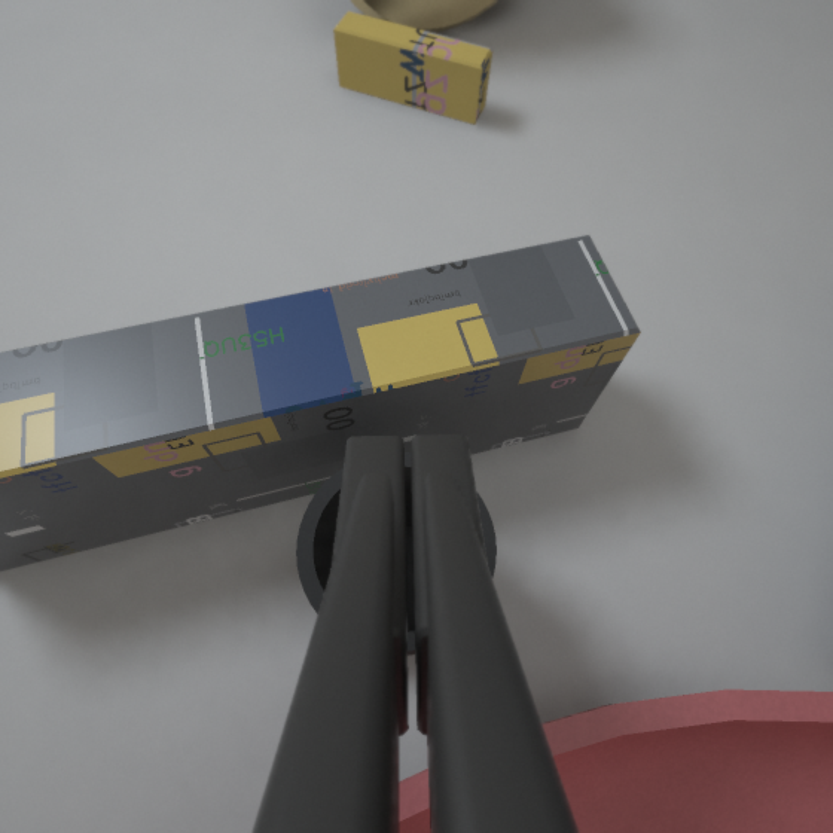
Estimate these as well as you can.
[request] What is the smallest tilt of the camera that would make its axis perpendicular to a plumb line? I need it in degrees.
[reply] 64°
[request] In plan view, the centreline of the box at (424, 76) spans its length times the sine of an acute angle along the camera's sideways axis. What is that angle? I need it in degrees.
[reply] 71°
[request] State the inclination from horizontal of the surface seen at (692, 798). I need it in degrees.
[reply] 32°
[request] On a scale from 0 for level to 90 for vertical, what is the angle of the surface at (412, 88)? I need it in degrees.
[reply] 90°
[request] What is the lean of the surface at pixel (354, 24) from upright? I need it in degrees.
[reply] 88°
